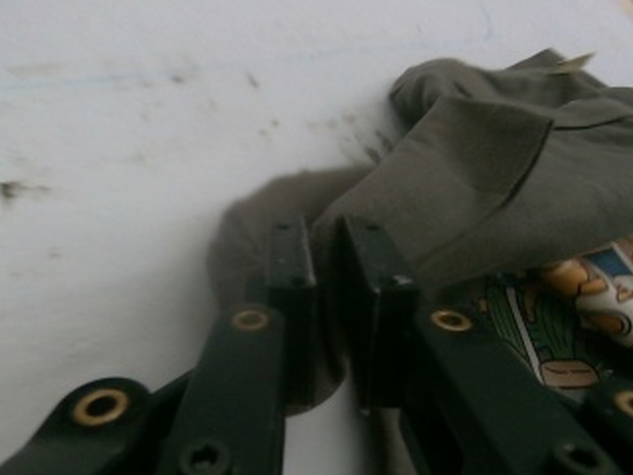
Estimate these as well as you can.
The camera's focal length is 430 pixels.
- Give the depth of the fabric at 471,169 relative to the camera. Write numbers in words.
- Six inches
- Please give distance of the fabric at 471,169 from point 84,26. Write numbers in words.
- Six inches
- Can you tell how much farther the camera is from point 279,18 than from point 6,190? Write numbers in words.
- Three inches
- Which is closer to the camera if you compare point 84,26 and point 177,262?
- Point 177,262
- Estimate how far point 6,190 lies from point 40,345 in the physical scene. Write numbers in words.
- Two inches
